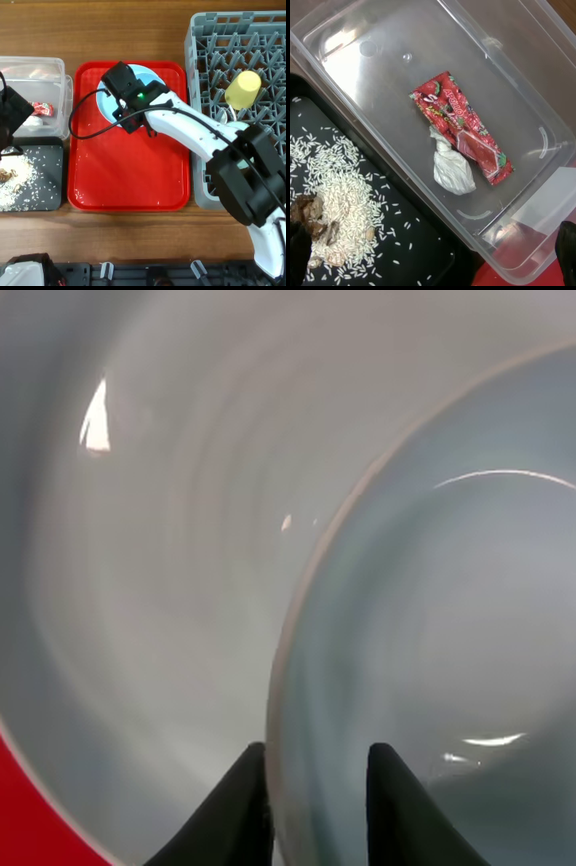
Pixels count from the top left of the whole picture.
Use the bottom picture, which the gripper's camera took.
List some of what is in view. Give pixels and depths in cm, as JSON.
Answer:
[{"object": "light blue plate", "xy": [101, 562], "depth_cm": 12.0}]

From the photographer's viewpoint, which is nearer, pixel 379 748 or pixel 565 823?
pixel 379 748

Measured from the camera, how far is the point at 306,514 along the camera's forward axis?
0.12 metres

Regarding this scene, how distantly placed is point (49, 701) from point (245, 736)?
0.04 metres

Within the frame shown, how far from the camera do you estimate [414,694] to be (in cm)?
13.0

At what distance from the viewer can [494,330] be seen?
12.2cm

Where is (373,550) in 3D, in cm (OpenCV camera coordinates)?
(2.1, -0.7, 12.3)

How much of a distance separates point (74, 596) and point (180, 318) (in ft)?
0.22

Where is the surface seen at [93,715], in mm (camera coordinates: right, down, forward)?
(-43, 31, 119)

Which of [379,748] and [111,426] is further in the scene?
[111,426]

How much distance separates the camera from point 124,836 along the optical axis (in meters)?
0.11

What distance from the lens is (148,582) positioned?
0.12 meters

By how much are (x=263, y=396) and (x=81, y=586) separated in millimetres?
60

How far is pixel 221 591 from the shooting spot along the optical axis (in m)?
0.12

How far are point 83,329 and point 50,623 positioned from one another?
0.07 metres

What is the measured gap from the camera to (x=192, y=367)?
0.12 m

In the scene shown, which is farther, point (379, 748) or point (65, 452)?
point (65, 452)

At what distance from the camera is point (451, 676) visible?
131 millimetres
